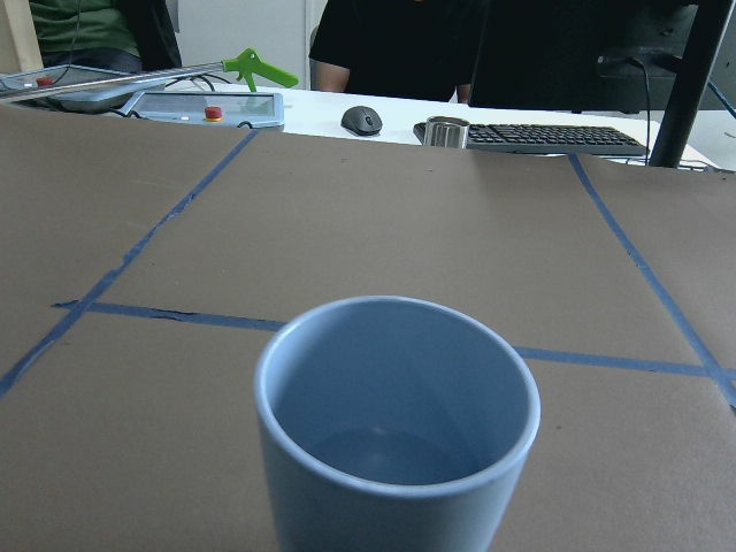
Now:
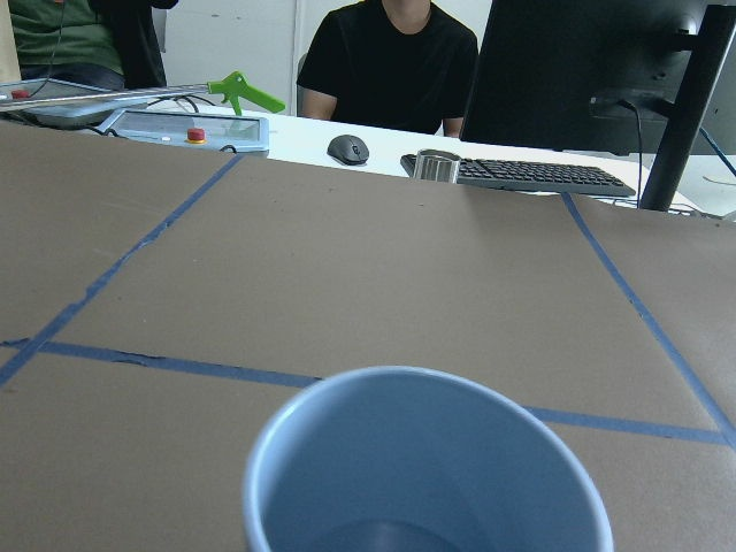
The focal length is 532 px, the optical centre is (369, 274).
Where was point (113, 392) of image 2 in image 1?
[153, 343]
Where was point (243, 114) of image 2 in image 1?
[257, 90]
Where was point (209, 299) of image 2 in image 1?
[233, 263]
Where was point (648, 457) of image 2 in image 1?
[632, 387]
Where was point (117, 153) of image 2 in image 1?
[140, 134]
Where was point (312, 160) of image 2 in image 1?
[325, 132]
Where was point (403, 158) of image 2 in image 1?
[415, 126]
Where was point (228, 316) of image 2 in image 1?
[250, 277]
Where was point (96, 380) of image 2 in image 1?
[138, 333]
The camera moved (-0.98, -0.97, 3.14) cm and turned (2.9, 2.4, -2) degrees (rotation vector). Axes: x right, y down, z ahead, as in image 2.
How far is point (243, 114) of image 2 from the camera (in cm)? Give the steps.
Same point in image 1: (257, 90)
Lens distortion: small
Corrected for the turn = (257, 90) rotated by (-2.9, -2.4, 2) degrees = (242, 114)
Parallax in x = 242 - 243 = -1 px, too small to triangulate
Depth ≈ 114.7 cm
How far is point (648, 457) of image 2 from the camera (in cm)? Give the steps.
Same point in image 1: (632, 387)
Lens distortion: small
Corrected for the turn = (632, 387) rotated by (-2.9, -2.4, 2) degrees = (603, 422)
Parallax in x = 603 - 648 = -45 px
Pixels from centre = 603 - 369 = 234 px
Depth = (focal length · move right - pixels from centre · move ahead) / parallax = (532 · (-0.98) - 234 · 3.14) / (-45) = (-521.36 - 734.76) / (-45) = -1256.12 / (-45) = 27.9 cm
